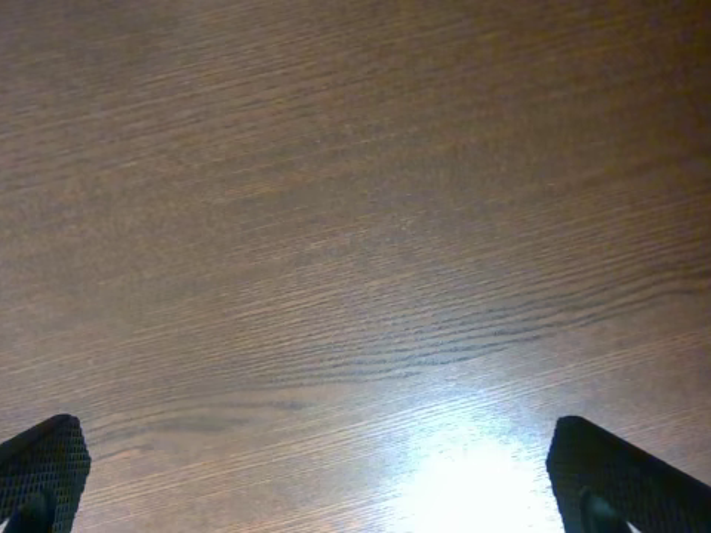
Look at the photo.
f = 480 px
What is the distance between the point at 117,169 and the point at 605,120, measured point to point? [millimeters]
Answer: 300 mm.
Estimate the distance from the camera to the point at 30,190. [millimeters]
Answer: 262 mm.
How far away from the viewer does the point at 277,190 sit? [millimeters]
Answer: 285 mm.
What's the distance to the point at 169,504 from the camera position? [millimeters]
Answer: 291 mm.
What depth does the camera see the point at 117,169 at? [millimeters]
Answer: 269 mm.
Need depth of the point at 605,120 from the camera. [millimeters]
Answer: 314 mm.
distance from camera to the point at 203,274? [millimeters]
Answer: 282 mm.
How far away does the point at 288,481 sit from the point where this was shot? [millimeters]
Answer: 302 mm.
